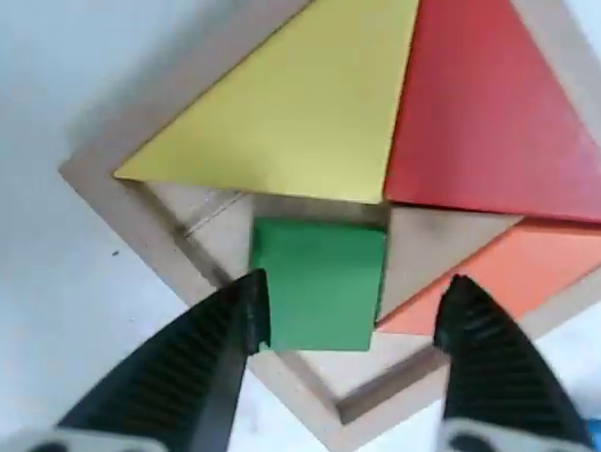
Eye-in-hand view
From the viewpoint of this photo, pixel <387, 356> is 0.15 metres away.
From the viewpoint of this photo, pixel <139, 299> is 0.15 metres away.
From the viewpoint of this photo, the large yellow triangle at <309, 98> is 0.12 metres away.
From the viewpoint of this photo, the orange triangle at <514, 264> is 0.14 metres away.
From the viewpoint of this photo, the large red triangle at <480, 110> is 0.12 metres away.
